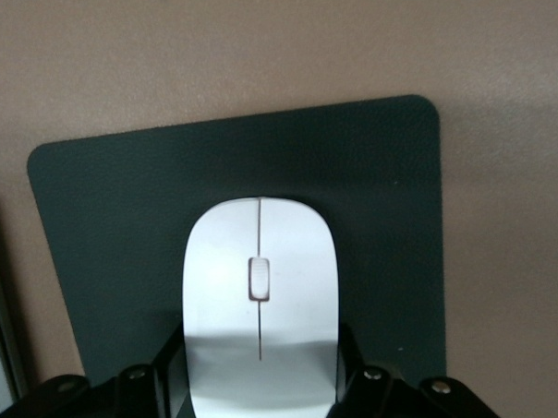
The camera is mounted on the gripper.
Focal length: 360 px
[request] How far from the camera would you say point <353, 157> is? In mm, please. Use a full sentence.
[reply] The distance from the camera to point <353, 157> is 139 mm.
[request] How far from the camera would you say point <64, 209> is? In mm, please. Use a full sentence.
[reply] The distance from the camera to point <64, 209> is 146 mm.
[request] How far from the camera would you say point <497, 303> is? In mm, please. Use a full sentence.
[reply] The distance from the camera to point <497, 303> is 151 mm.
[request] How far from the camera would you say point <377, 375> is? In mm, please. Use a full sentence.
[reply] The distance from the camera to point <377, 375> is 111 mm.
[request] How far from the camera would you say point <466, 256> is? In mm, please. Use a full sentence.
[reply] The distance from the camera to point <466, 256> is 147 mm.
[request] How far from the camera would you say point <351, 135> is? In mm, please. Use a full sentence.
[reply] The distance from the camera to point <351, 135> is 138 mm.
